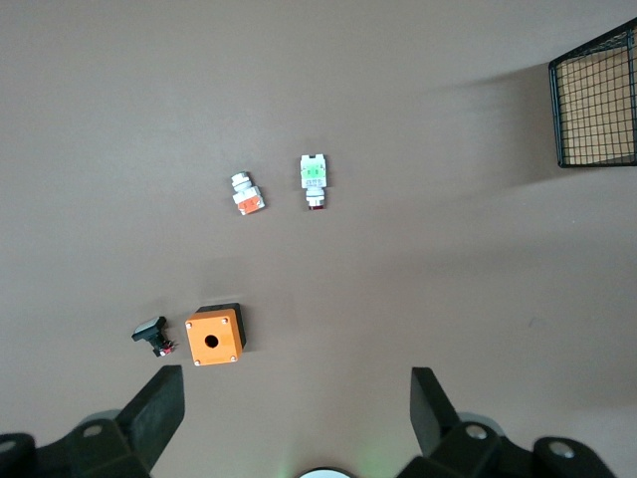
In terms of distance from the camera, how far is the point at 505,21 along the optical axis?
0.557m

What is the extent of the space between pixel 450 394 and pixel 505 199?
1.135 ft

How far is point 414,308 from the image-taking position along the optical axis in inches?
25.32

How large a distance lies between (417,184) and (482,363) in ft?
1.075

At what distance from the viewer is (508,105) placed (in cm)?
57.8

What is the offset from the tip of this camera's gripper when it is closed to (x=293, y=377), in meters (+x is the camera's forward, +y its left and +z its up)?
(0.511, 0.040, -0.174)

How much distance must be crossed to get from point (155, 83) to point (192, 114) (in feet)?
0.237

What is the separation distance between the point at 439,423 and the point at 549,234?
59.9 cm

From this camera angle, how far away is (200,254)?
639 mm

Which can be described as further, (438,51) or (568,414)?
(568,414)

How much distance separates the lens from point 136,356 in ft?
2.227

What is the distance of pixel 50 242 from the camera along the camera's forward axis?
2.114 ft

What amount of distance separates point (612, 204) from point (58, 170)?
88.6cm

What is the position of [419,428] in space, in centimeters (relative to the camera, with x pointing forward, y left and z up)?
(13.4, -3.4, -6.5)

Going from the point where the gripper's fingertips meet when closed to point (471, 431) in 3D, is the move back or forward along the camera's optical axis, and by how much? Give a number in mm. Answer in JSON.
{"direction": "back", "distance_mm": 59}

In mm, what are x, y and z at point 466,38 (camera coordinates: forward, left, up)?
(563, -213, 302)

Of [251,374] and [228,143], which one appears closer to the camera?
[228,143]

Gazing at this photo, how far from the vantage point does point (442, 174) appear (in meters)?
0.601

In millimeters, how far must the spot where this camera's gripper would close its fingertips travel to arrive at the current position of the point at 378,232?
475

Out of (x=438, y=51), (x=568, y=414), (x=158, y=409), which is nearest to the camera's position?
(x=158, y=409)

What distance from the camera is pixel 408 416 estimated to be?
26.84 inches

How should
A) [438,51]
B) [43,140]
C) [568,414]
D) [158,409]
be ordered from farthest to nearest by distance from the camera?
1. [568,414]
2. [43,140]
3. [438,51]
4. [158,409]

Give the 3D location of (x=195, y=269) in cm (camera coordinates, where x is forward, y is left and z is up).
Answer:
(64.5, 21.1, -4.4)

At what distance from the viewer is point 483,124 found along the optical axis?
58.5 cm

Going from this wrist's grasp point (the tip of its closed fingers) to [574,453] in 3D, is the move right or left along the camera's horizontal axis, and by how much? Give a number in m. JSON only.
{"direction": "right", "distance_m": 0.072}

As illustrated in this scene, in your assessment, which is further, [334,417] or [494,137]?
[334,417]

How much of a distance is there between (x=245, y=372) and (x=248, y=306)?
0.408ft
